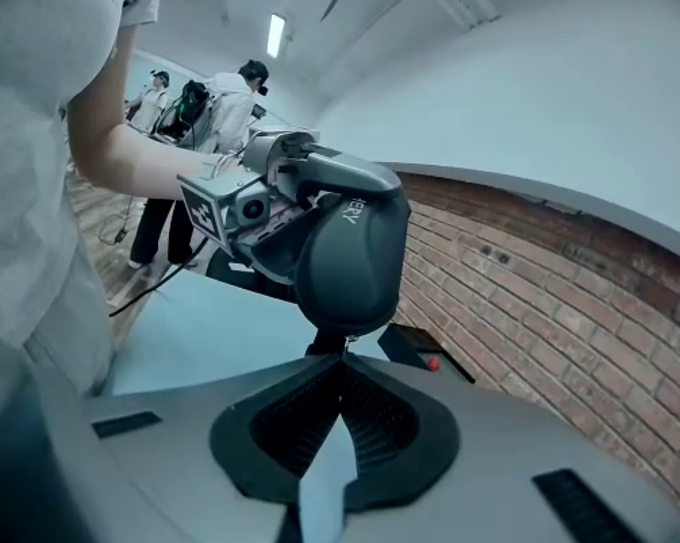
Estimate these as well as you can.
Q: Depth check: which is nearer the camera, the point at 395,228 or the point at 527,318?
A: point at 395,228
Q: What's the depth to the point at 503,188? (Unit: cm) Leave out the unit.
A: 59.7
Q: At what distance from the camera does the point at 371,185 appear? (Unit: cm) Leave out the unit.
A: 14.1
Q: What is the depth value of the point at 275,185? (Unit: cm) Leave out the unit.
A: 17.2
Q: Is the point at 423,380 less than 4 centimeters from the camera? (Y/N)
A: N
